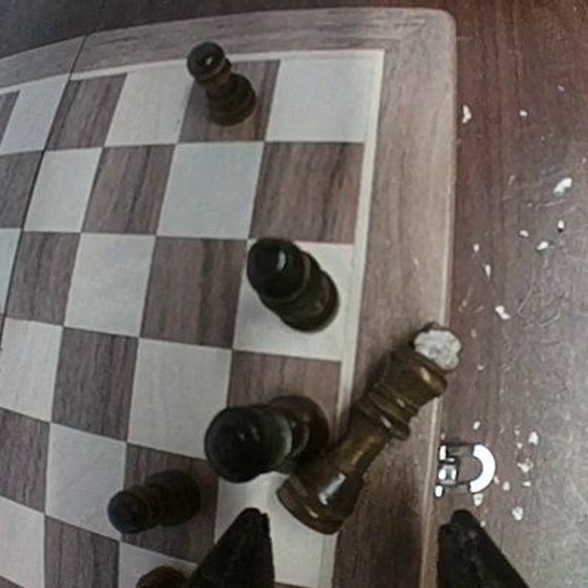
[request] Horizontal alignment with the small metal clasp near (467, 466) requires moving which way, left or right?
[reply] Right
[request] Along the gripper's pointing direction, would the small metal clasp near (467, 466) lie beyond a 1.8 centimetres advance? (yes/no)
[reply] Yes
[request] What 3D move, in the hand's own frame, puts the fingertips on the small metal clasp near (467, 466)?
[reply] 3.3 centimetres right, 2.1 centimetres down, 3.9 centimetres forward
